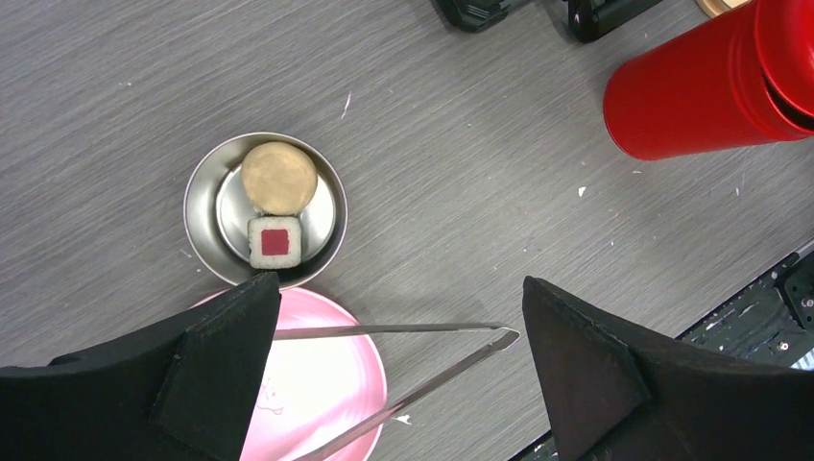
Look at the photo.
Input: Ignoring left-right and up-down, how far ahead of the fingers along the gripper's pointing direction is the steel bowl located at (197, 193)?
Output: 136 mm
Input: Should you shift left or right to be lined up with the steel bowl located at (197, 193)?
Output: Left
